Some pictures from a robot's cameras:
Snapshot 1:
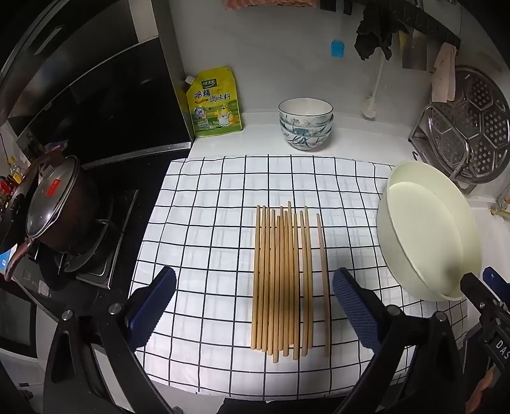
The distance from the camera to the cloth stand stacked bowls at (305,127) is 35.2 centimetres.
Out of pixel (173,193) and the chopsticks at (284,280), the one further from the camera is pixel (173,193).
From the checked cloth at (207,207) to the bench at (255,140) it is 21.8 centimetres.
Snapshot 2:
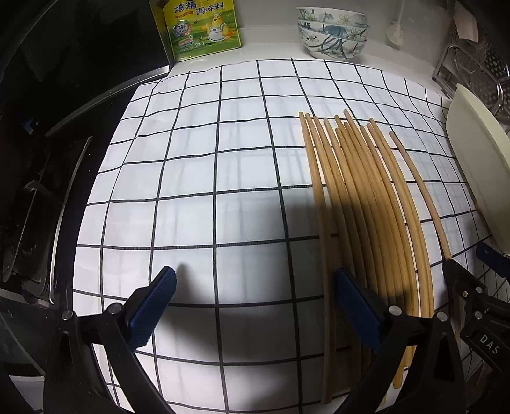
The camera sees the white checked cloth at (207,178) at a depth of 14.7 centimetres.
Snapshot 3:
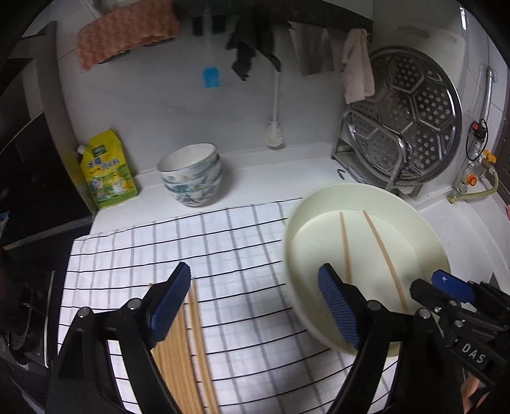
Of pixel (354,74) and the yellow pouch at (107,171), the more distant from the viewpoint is the yellow pouch at (107,171).
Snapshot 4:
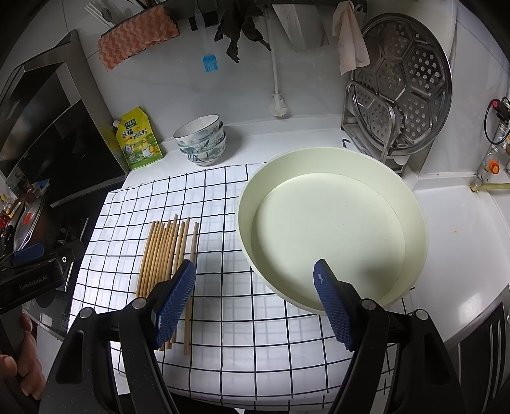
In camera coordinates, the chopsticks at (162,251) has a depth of 34.1 centimetres.
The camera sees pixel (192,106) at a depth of 47.7 centimetres.
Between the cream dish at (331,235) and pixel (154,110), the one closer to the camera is the cream dish at (331,235).
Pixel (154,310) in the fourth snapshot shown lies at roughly 6.7 centimetres from the camera.
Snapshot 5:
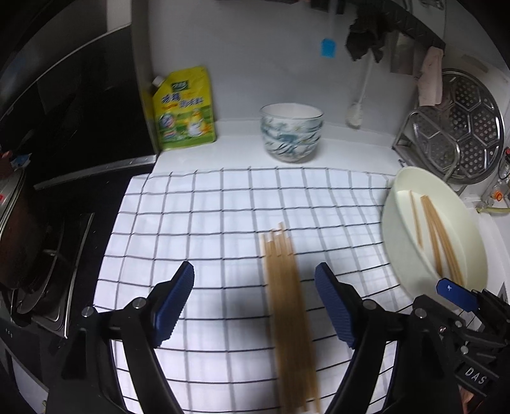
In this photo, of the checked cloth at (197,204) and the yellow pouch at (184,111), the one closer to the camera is the checked cloth.
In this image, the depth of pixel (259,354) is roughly 17.5 centimetres.
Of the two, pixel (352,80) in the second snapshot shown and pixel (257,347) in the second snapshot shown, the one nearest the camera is pixel (257,347) in the second snapshot shown.
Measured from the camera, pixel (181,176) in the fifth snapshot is 32.4 centimetres away.
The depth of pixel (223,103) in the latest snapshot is 38.2 centimetres.
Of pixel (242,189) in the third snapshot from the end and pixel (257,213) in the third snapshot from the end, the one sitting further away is pixel (242,189) in the third snapshot from the end.
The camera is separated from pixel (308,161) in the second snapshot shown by 14.9 centimetres.
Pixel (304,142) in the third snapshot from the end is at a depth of 49.3 centimetres.
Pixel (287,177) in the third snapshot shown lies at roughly 46.4 centimetres from the camera.
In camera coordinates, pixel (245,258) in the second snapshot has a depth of 12.2 centimetres.
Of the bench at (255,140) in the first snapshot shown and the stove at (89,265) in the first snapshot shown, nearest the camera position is the stove.
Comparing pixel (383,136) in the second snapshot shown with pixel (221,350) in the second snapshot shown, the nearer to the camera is pixel (221,350) in the second snapshot shown.
